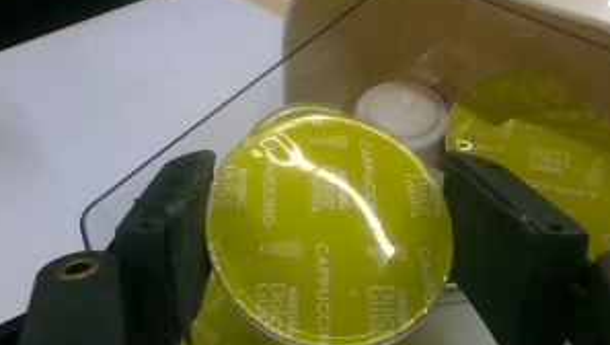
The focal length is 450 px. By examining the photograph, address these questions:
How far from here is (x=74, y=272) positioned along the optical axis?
0.065m

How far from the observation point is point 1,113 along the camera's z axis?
359 mm

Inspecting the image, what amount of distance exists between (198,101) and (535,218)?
0.351 meters

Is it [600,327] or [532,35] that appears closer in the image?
[600,327]

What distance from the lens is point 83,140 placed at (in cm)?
34.7

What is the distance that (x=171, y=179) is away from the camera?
0.276 ft

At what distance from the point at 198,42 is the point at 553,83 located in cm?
36.9

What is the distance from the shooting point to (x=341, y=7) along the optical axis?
0.533ft

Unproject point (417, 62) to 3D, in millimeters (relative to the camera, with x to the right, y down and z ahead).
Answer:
(53, -52, 211)

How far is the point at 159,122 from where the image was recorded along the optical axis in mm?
368

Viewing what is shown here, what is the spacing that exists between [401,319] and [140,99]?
35.6 centimetres

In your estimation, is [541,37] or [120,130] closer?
[541,37]

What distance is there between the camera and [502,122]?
15.7 centimetres

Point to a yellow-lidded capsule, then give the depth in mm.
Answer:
(327, 231), 86 mm

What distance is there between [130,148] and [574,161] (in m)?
0.303

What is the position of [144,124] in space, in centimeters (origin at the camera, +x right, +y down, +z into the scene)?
(-13.3, -4.0, 36.5)

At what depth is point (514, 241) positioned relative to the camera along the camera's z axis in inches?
2.90
